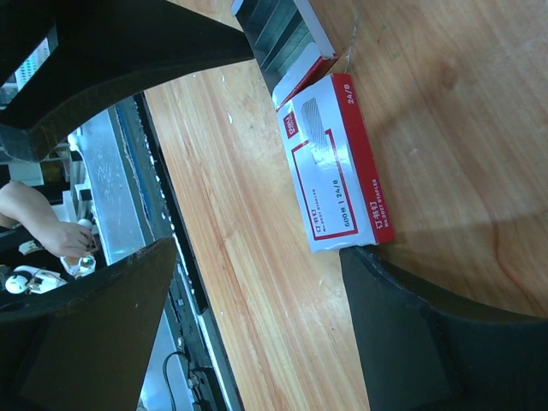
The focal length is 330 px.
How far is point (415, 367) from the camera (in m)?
0.08
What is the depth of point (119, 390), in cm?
9.7
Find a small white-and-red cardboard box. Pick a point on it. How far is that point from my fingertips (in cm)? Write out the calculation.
Where the fingertips would meet: pixel (257, 247), depth ≈ 14.9 cm
Small white-and-red cardboard box: pixel (324, 134), depth ≈ 13.5 cm
Forward = object depth - fingertip depth = 13.5 - 14.9 = -1.4 cm
Right of the fingertips ≈ 2.8 cm
Down from the fingertips ≈ -4.7 cm
Distance = sqrt(forward^2 + right^2 + down^2) = sqrt((-1.4)^2 + 2.8^2 + (-4.7)^2) = 5.6 cm
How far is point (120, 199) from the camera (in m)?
0.54
